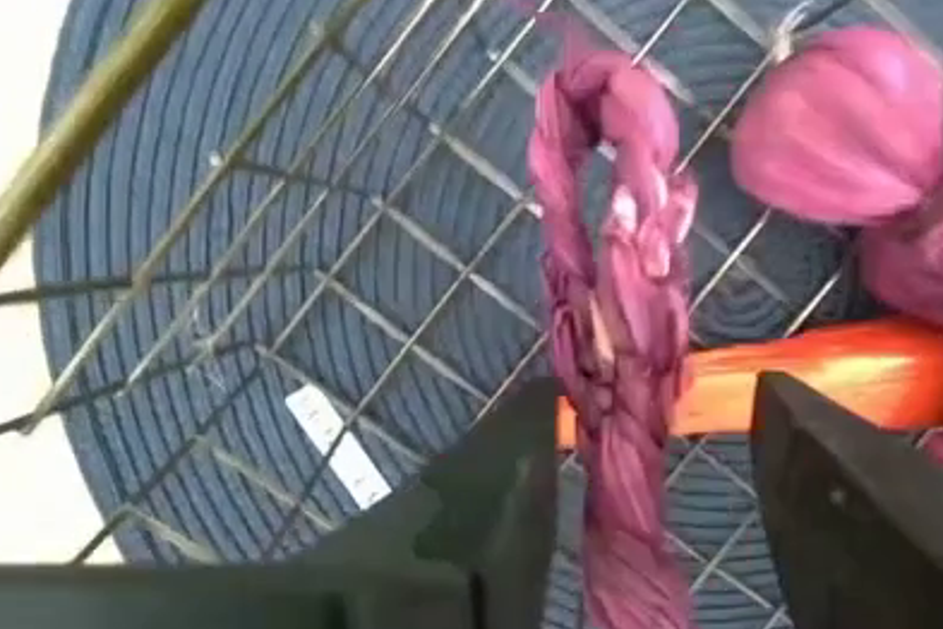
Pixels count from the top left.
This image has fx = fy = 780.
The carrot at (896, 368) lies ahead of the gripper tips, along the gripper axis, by 9.0cm.
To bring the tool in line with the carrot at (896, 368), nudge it right.
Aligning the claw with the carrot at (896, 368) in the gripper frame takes 7.3cm right and 4.0cm down.
